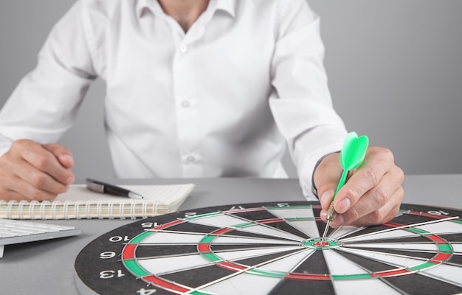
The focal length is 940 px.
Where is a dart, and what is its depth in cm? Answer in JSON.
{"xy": [348, 164], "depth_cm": 86.8}
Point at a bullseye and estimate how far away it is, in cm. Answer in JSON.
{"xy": [321, 245], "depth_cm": 81.6}
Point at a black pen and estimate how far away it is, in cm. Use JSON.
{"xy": [111, 189], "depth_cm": 109.9}
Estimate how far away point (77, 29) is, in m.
1.461
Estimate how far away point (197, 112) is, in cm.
141.7
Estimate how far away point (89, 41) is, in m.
1.452
